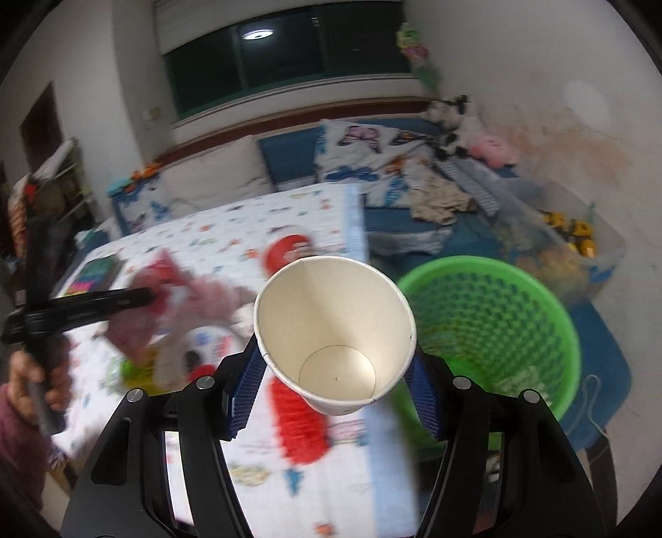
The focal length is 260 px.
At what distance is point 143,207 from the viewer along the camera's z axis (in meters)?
1.213

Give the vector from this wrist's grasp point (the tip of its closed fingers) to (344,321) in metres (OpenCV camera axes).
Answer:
(0.005, -0.007, 0.010)

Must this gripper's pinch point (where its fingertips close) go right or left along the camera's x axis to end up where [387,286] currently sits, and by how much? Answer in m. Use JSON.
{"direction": "right", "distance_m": 0.024}

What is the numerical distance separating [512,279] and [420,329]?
0.171 metres

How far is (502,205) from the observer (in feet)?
2.252

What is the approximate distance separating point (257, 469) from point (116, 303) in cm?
20.7

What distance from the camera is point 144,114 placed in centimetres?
123.5

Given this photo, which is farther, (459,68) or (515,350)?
(459,68)

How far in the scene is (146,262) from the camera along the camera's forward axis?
0.508 m

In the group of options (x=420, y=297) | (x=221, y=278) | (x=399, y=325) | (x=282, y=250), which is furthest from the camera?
(x=221, y=278)

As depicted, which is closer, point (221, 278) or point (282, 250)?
point (282, 250)

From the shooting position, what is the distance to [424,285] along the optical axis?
0.335 meters

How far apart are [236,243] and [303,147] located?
3.047 ft

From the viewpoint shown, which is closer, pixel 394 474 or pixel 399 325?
pixel 399 325

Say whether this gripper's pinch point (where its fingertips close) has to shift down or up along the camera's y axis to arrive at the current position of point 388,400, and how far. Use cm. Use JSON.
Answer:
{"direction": "down", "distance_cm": 9.2}

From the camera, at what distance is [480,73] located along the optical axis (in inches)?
32.94

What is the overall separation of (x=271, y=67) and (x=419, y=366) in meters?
2.265

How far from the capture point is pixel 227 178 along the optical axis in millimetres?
1156

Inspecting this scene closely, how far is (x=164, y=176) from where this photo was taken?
113.6 centimetres

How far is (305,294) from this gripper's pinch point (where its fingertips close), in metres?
0.027

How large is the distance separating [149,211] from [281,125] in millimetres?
976

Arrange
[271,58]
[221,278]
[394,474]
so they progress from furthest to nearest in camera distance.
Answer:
[271,58] > [221,278] > [394,474]

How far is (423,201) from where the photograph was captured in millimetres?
1013

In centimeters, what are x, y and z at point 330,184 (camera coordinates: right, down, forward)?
(-0.7, -21.4, 63.7)

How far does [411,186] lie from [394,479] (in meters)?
1.090

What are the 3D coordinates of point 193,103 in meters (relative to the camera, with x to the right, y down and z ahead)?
(-1.218, -1.427, 1.644)

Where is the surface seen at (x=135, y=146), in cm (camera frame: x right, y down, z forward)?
(-133.3, -81.4, 119.6)
